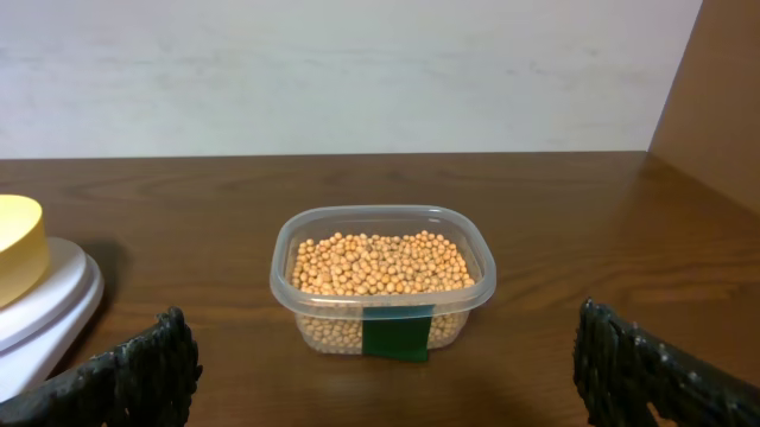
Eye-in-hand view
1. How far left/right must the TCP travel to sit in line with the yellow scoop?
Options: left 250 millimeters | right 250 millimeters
left 250 millimeters
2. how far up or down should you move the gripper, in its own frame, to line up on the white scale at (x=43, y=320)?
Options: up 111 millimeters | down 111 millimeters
down 111 millimeters
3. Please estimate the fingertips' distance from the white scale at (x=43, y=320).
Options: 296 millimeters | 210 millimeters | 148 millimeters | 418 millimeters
296 millimeters
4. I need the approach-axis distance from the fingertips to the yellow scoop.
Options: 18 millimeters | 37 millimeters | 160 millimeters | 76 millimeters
160 millimeters
